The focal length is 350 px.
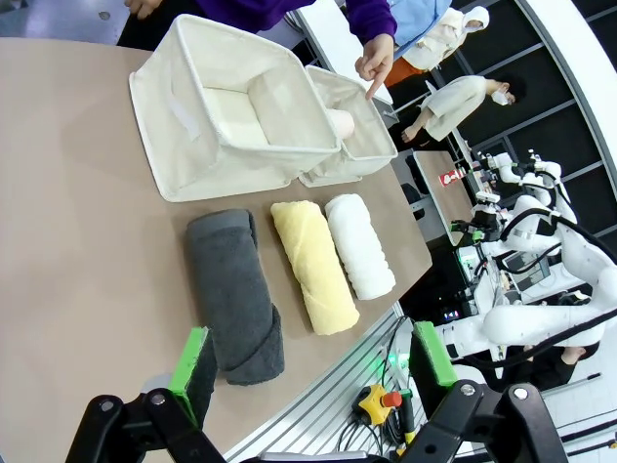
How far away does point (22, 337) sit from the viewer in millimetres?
241

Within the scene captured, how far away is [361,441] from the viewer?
0.750 metres

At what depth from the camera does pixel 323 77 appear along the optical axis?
2.435 feet

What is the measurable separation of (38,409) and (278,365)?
0.884 feet

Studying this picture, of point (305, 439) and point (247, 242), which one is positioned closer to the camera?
point (247, 242)

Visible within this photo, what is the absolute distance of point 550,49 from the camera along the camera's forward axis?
3.081 metres

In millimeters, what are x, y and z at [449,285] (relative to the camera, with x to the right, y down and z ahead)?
(878, 335, 2070)

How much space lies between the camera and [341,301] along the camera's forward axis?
533mm

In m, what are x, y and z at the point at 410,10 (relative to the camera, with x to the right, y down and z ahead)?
(0.628, -1.365, 1.828)

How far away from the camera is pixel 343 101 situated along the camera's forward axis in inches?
34.73

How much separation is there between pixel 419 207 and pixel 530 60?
2.984 meters

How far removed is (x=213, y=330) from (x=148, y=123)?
28.6 cm

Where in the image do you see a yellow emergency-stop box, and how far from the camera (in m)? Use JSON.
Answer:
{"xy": [382, 399], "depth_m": 0.768}

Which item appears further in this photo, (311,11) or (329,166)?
(311,11)

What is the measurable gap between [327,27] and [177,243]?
1.231 metres

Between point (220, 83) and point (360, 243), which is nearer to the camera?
point (220, 83)

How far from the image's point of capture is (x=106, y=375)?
295 mm

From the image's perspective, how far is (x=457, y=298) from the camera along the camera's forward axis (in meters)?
2.100
